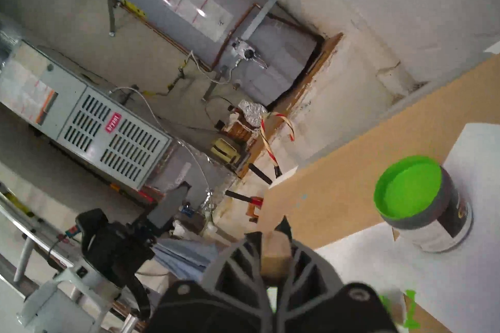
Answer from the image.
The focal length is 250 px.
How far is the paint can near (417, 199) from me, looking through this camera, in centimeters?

Around 20.9 centimeters

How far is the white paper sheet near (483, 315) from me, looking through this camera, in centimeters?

Around 16.5 centimeters

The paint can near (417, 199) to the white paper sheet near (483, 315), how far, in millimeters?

Around 114 millimeters

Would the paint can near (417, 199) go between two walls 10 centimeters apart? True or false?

True

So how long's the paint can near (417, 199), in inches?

Around 3.8 inches

